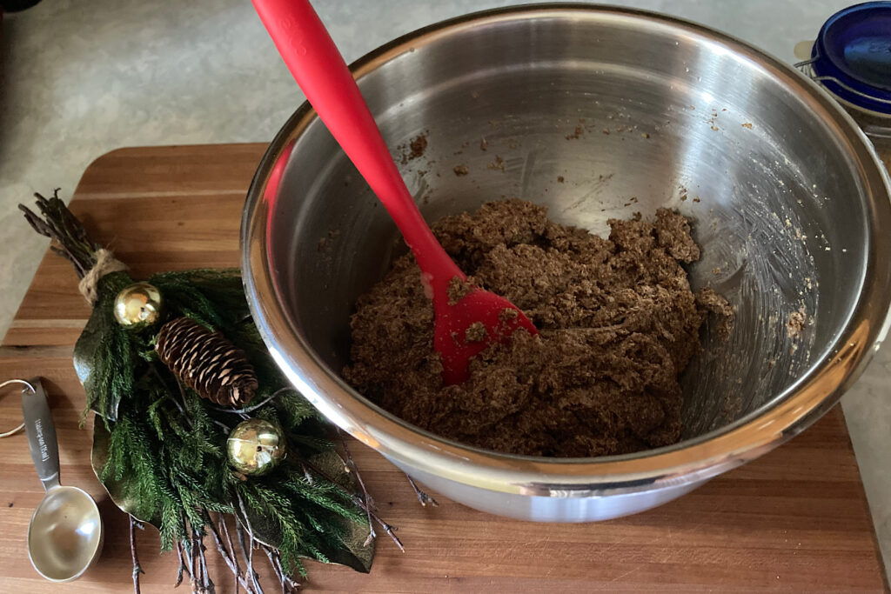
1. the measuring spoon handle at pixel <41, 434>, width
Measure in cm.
1.6 cm
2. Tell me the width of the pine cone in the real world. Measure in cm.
3.4 cm
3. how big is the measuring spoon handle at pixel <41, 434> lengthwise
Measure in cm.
6.5 cm
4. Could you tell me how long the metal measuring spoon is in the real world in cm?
11.5 cm
